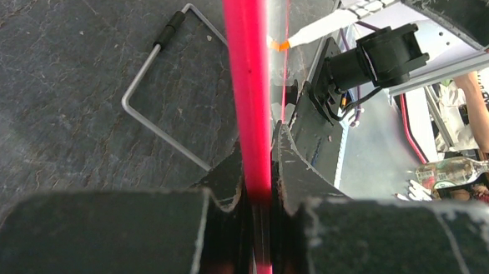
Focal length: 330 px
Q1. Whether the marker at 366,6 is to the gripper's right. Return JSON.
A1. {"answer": true}

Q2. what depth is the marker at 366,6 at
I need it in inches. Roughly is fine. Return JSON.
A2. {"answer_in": 7}

